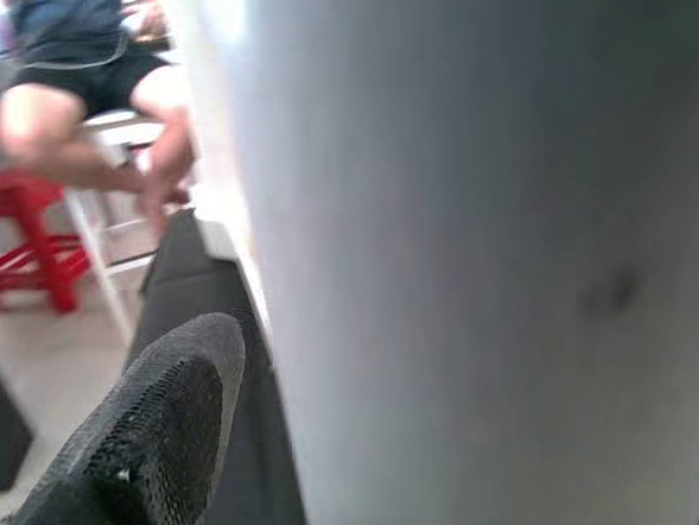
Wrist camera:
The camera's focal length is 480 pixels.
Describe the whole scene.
A large, smooth grey surface fills most of the right side of the view, with a dark, textured object in the lower left. In the blurry background at the upper left, someone in dark shorts sits with bare legs near a red stool on a pale floor.
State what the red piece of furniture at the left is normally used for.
Sitting on
From the camera's viewpoint, is the seated person at pixel <88, 81> closer in than the point at <494, 27>? Return a boolean.
False
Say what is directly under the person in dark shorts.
A seat with a white frame
nearer the camera? the point at <539, 80> or the point at <100, 435>
The point at <539, 80>.
the point at <1, 124> or the point at <677, 122> nearer to camera
The point at <677, 122>.
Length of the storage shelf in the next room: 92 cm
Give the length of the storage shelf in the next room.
92 cm
